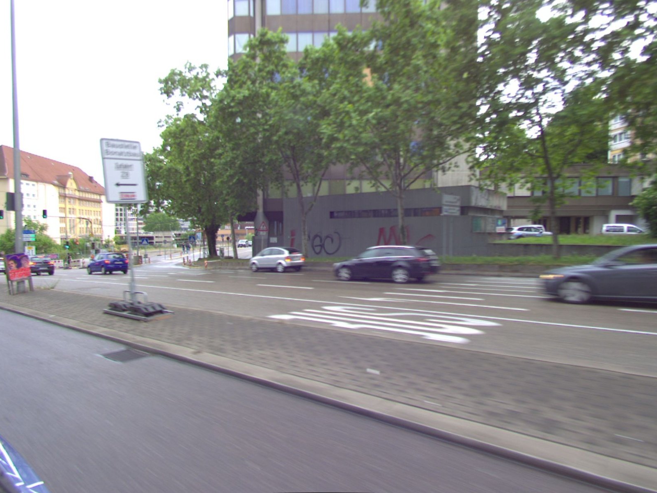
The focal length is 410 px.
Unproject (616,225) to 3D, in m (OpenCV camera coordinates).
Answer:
(25.26, -1.75, 36.01)

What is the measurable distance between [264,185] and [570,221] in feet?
119

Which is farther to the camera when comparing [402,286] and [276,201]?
[276,201]

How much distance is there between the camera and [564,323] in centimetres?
706

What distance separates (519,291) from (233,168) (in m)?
19.5

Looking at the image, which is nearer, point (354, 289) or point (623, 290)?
point (623, 290)

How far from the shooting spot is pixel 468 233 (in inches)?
1069

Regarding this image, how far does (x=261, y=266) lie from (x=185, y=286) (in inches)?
350

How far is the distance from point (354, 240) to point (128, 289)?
65.6 feet

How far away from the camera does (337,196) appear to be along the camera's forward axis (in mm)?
33839

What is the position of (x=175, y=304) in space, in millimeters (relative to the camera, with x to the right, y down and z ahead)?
(-3907, 1445, 10487)

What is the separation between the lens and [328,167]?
22.6 m

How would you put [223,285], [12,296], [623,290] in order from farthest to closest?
[223,285] → [12,296] → [623,290]

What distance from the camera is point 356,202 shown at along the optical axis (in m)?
32.7

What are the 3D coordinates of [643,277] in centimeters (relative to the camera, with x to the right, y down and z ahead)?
(690, 65, 901)

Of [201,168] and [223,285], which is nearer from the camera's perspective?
[223,285]

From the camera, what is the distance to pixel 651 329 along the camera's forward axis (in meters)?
6.65

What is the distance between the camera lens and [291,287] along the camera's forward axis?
51.6 ft

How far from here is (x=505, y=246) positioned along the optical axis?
25.6m

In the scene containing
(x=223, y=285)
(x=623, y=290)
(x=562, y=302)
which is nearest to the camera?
(x=623, y=290)

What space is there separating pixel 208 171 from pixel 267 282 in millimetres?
21160

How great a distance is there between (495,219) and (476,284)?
48.7 feet

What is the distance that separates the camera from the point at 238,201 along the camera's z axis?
28938 millimetres
